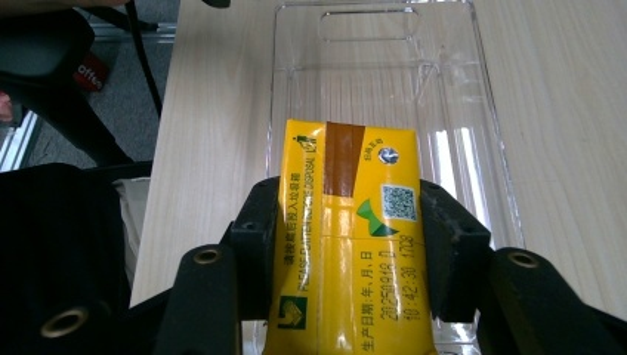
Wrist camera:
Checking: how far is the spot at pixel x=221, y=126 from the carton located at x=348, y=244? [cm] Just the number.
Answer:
26.7
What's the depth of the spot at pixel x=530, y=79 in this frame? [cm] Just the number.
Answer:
31.6
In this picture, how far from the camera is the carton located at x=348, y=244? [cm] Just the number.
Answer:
7.0
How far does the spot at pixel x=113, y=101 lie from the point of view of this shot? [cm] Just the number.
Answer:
109.6
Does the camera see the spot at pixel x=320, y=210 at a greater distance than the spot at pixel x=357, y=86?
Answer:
No
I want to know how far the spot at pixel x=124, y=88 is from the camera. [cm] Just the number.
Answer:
111.0
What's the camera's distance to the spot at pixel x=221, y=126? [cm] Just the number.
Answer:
31.1
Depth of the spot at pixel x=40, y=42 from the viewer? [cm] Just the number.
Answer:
30.2
